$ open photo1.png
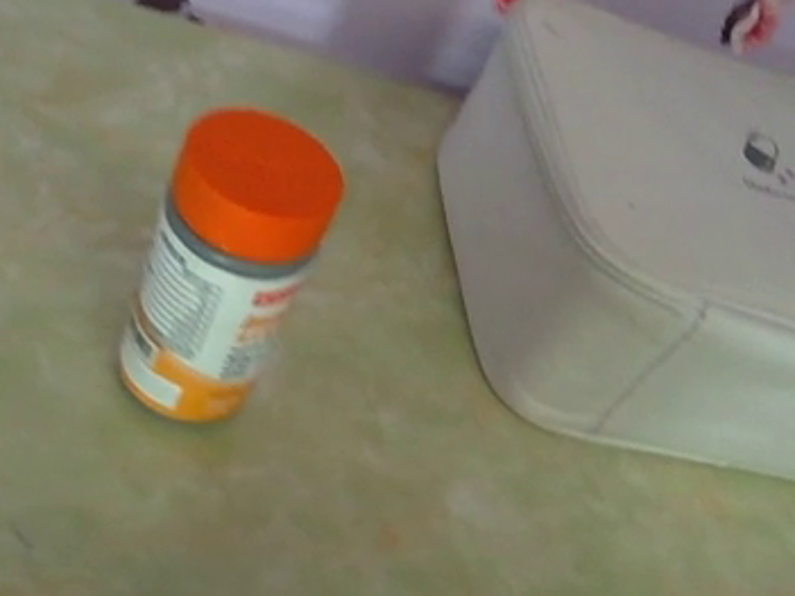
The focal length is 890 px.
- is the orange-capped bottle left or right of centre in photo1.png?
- left
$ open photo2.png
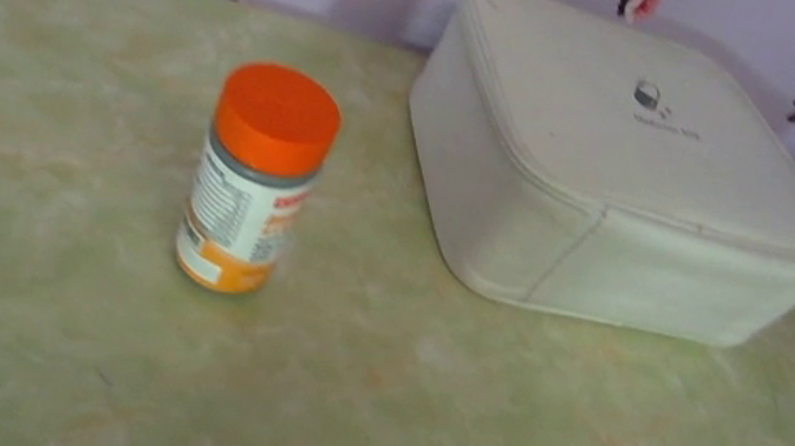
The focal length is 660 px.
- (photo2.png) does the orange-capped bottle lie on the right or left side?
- left
